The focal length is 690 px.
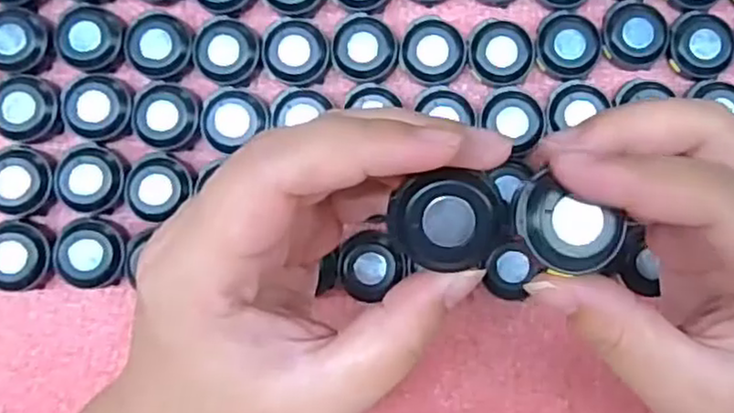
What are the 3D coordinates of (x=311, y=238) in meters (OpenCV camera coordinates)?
(-0.015, 0.009, 0.212)

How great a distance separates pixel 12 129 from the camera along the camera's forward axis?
1.087ft

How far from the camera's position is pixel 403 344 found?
0.608 feet

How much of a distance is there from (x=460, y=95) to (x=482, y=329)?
0.346 feet

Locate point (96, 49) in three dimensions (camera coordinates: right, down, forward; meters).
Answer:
(-0.116, -0.070, 0.325)

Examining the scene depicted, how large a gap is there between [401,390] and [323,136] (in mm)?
186

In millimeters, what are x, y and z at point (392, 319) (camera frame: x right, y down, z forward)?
(8, 29, 186)

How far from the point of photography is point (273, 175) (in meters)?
0.159

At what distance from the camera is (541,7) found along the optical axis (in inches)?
12.00

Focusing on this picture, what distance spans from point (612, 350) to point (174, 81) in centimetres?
22.9

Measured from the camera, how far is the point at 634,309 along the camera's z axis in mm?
181

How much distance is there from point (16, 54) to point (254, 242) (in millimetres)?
221

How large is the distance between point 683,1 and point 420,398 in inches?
8.40

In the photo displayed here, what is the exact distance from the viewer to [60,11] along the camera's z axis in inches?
13.23

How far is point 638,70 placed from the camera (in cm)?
29.8

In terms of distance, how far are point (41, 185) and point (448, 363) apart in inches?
7.63

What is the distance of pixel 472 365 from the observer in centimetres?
31.2

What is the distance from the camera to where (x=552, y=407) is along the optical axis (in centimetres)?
30.6
